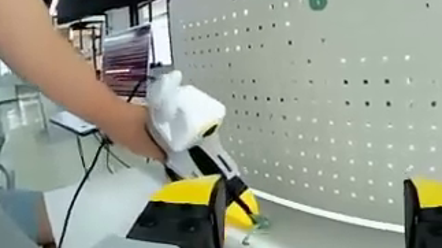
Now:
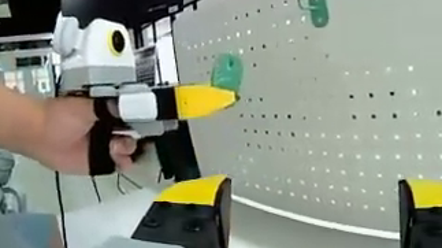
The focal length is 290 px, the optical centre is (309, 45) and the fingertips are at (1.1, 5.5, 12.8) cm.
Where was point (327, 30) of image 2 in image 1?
[325, 14]
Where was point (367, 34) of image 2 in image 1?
[364, 21]
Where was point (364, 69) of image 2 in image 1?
[360, 56]
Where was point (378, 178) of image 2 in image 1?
[368, 167]
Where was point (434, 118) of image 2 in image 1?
[428, 109]
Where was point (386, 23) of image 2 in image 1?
[384, 11]
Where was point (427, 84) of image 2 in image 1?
[423, 74]
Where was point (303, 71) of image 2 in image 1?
[297, 54]
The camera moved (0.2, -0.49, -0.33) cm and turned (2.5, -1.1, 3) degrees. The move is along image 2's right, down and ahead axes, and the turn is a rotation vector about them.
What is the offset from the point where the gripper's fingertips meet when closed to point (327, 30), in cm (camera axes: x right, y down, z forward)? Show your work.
In image 1: (325, 14)
Lens distortion: small
Corrected for the turn = (325, 14) rotated by (-2.5, 1.1, -3) degrees = (329, 26)
Shift in y = 26 − 30 = -4 px, too small to triangulate
Estimated depth ≈ 35.4 cm
Right of the camera = (x − centre x) × depth / focal length = (327 − 309) × 35.4 / 290 = 2.2 cm
Down from the camera = (y − centre y) × depth / focal length = (30 − 45) × 35.4 / 290 = -1.8 cm
From the fingertips = (right, down, depth) − fingertips = (2.2, -1.8, 35.4) − (1.1, 5.5, 12.8) = (1.1, -7.3, 22.6) cm
Between the fingers? no
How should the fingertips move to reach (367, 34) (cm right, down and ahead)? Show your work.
In image 1: (364, 21)
Lens distortion: small
Corrected for the turn = (364, 21) rotated by (-2.5, 1.1, -3) degrees = (369, 31)
Shift in y = 31 − 34 = -3 px, too small to triangulate
Estimated depth ≈ 32.4 cm
Right of the camera = (x − centre x) × depth / focal length = (367 − 309) × 32.4 / 290 = 6.5 cm
Down from the camera = (y − centre y) × depth / focal length = (34 − 45) × 32.4 / 290 = -1.2 cm
From the fingertips = (right, down, depth) − fingertips = (6.5, -1.2, 32.4) − (1.1, 5.5, 12.8) = (5.4, -6.7, 19.6) cm
Between the fingers? no
